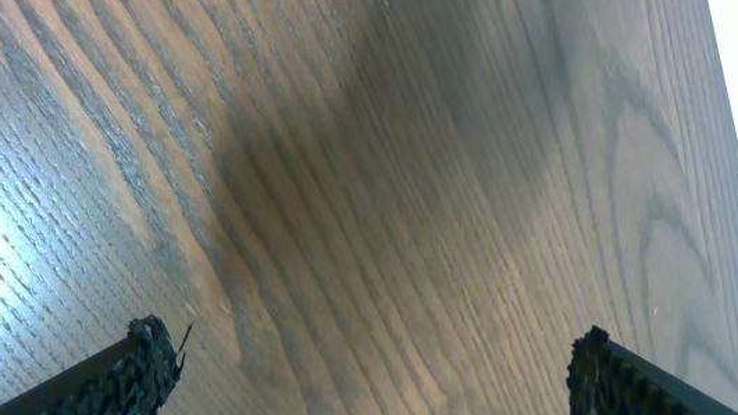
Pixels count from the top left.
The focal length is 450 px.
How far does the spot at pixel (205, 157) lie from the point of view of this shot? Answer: 0.173 meters
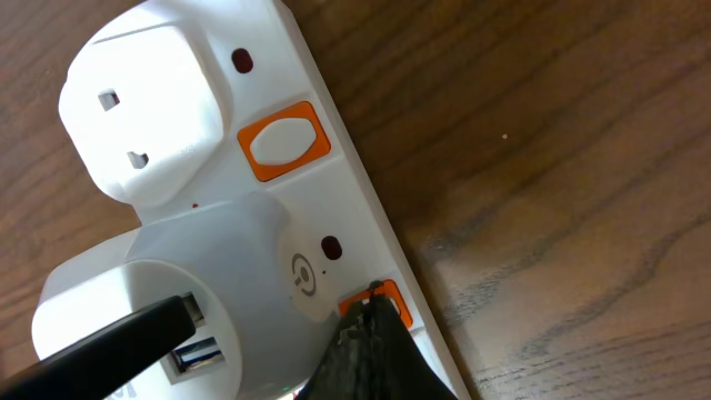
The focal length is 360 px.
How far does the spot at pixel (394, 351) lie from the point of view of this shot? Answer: 0.066 meters
